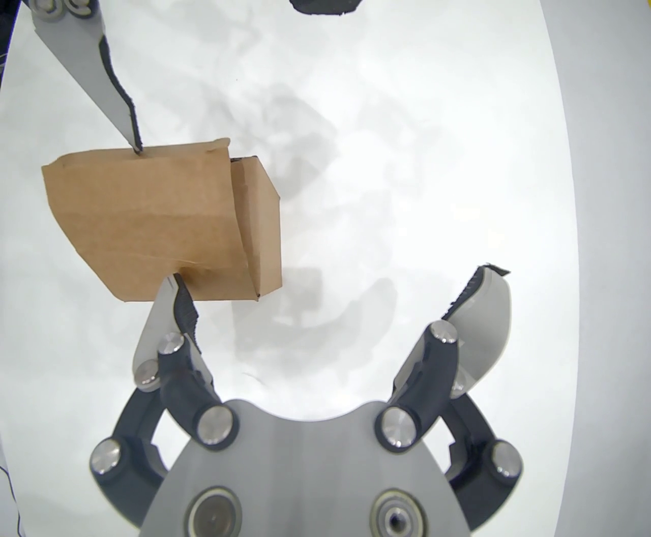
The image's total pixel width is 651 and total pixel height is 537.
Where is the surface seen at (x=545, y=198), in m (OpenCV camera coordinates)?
(0.207, -0.055, 0.205)

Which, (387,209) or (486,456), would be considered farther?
(387,209)

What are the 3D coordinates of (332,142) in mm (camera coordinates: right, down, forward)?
(15, -105, 215)

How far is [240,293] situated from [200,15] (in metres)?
0.279

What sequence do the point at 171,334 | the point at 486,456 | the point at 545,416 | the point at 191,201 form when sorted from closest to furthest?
the point at 486,456, the point at 171,334, the point at 191,201, the point at 545,416

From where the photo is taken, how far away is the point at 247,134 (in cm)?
21.9

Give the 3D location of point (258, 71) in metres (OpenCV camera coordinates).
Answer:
(-0.051, -0.173, 0.219)

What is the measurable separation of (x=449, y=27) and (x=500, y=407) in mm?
349

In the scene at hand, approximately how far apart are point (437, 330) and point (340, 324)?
5.63 inches

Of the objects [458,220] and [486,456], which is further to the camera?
[458,220]

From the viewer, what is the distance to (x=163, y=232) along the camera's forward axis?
0.364 ft

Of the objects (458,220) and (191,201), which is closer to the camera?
(191,201)

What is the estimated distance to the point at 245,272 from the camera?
12.3cm

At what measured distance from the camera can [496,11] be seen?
208mm

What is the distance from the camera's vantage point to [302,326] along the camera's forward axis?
8.47 inches

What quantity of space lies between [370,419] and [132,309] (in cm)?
24.1

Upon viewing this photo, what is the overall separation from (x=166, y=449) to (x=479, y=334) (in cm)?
28.1

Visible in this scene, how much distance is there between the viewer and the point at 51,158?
228mm

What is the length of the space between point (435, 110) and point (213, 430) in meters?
0.266

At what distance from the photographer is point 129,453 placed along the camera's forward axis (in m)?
0.061

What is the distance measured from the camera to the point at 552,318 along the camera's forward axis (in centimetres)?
20.3

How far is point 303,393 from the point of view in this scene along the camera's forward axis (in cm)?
21.5

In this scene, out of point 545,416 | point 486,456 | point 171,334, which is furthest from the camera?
point 545,416
